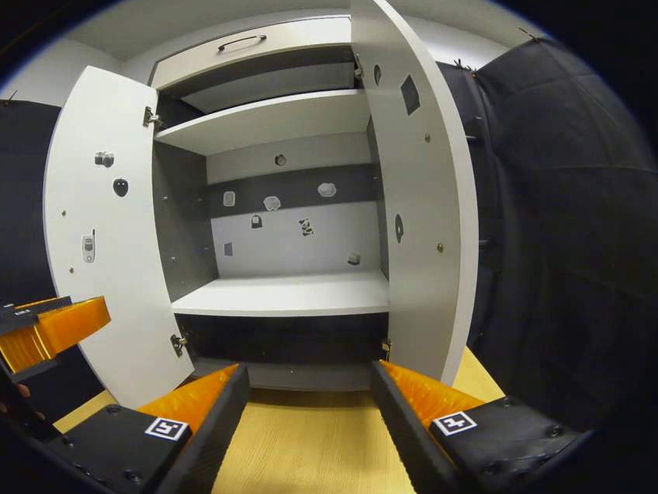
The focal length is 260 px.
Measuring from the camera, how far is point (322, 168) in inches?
25.73

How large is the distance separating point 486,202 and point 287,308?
0.847 meters

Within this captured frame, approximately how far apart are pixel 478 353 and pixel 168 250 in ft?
4.129

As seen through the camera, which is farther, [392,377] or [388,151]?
[388,151]

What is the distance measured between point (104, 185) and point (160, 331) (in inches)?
14.49

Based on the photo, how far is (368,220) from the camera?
2.187ft

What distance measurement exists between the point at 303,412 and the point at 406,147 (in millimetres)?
633

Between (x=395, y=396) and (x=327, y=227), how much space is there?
0.599 metres

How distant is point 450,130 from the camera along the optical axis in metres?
0.136

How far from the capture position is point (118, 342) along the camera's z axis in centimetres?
29.8

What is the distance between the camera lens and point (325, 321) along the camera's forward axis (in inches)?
28.59

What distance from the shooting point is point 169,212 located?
50.6 centimetres

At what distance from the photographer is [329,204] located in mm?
668

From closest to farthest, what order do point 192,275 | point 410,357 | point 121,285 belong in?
1. point 410,357
2. point 121,285
3. point 192,275

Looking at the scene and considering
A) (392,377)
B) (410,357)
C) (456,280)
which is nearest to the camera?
(392,377)

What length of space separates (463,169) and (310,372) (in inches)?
22.22

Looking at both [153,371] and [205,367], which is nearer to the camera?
[153,371]

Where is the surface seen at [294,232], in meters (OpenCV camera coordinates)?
(-0.096, -0.046, 0.687)

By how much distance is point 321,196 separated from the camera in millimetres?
666

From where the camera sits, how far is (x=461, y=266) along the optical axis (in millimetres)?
151

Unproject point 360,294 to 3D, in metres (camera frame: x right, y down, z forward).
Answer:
(0.065, 0.110, 0.494)

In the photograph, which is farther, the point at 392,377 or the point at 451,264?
the point at 451,264

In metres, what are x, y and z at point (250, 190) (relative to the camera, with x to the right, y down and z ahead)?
(-0.226, -0.188, 0.676)
